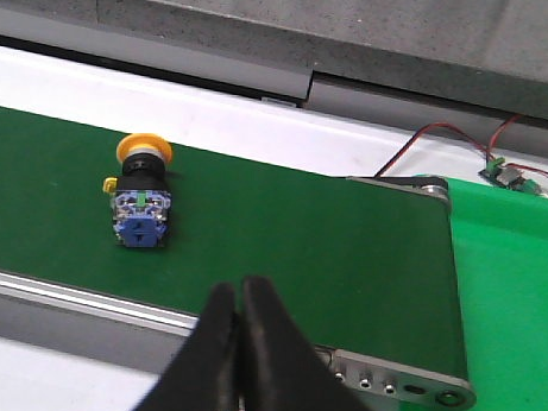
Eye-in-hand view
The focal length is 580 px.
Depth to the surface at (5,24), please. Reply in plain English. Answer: It's 60.7 cm away.
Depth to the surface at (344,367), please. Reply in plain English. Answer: It's 34.0 cm away.
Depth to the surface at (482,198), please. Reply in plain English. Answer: It's 51.9 cm away.
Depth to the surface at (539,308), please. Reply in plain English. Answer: It's 47.3 cm away.
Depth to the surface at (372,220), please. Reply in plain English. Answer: It's 42.0 cm away.
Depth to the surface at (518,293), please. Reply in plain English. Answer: It's 48.2 cm away.
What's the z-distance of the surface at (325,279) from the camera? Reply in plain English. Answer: Close to 37.5 cm.
